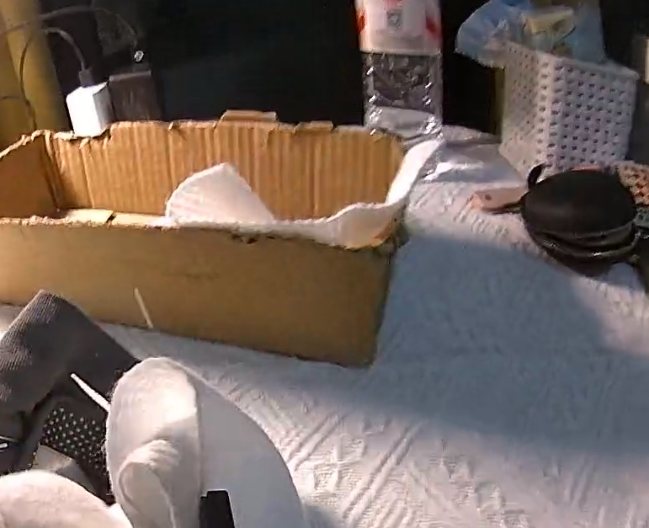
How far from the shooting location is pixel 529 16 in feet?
1.203

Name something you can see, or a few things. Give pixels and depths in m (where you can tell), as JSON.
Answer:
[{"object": "water bottle", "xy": [398, 39]}, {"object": "white cloth", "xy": [187, 426], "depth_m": 0.104}, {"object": "white basket", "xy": [566, 105], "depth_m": 0.376}, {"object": "black round case", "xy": [578, 215], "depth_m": 0.296}, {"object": "cardboard box", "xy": [187, 273], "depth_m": 0.216}]

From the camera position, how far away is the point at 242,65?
837 millimetres

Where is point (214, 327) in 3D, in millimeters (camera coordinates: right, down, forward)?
(-51, 29, 237)

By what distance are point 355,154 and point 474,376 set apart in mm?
142

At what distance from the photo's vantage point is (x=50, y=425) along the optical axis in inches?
6.76

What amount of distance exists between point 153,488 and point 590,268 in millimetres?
312

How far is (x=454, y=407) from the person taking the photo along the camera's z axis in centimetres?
21.5

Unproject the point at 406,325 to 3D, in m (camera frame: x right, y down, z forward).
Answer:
(0.042, 0.029, 0.260)

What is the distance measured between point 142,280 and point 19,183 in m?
0.173

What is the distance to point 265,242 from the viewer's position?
19.5 centimetres

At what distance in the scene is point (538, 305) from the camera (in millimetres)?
279

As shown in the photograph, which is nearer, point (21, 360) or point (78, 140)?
point (21, 360)

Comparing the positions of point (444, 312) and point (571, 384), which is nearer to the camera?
point (571, 384)

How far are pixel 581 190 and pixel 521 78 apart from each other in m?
0.150

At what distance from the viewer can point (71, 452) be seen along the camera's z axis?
0.174m

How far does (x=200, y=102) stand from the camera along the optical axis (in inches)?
33.91

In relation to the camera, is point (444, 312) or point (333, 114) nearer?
point (444, 312)
